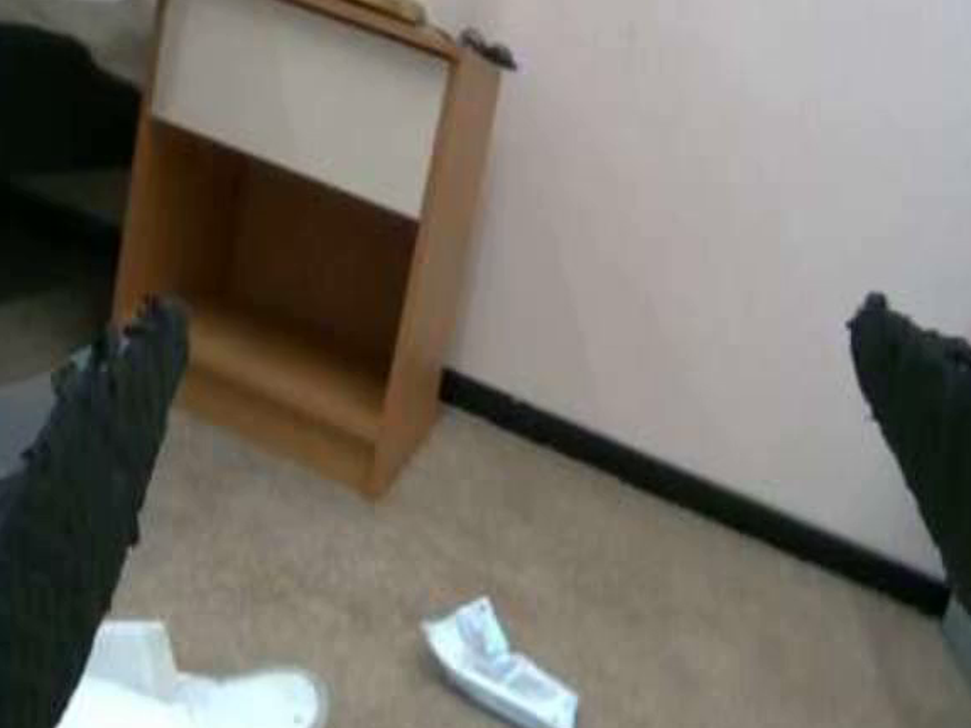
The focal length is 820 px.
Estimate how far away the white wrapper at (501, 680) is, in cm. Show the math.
Real span ≈ 5.8 cm
Opposite edges: (478, 702), (526, 657)
Span in the image = √((526 − 478)² + (702 − 657)²) = 66 px
Distance = focal length × real span ÷ span in the image = 820 × 5.8 ÷ 66 = 72.1 cm
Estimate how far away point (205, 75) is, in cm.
101.4
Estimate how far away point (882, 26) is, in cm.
121.4
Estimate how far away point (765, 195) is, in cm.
127.6
